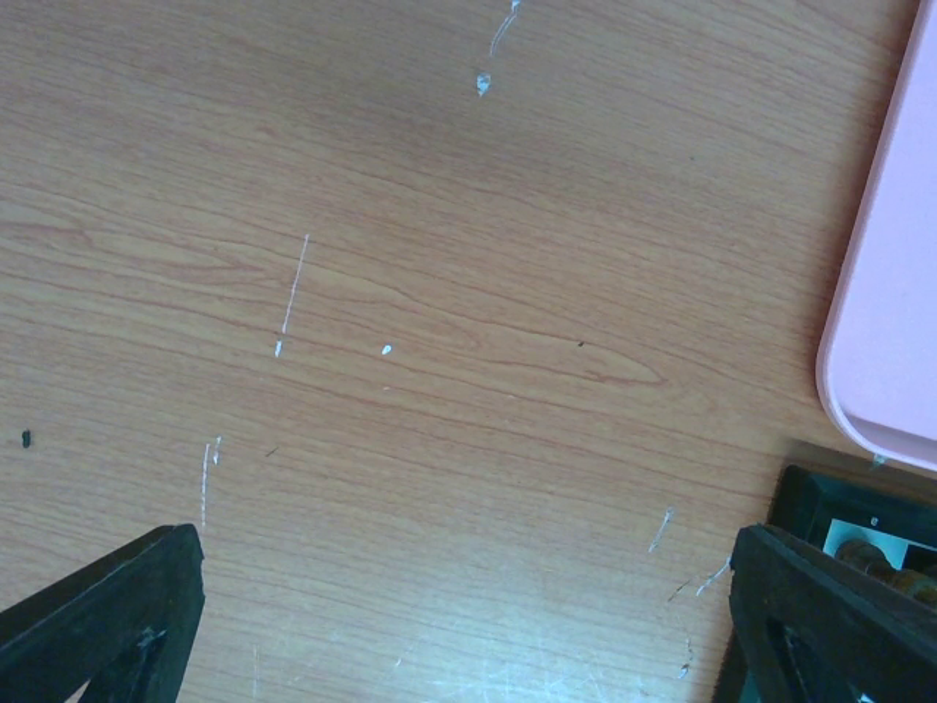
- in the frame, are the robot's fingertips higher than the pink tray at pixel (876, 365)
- No.
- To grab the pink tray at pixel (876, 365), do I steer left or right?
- That's right.
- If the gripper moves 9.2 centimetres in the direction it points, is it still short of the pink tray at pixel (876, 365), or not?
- yes
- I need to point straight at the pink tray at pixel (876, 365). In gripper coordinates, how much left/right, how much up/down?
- You'd move 16.5 centimetres right and 2.8 centimetres down.
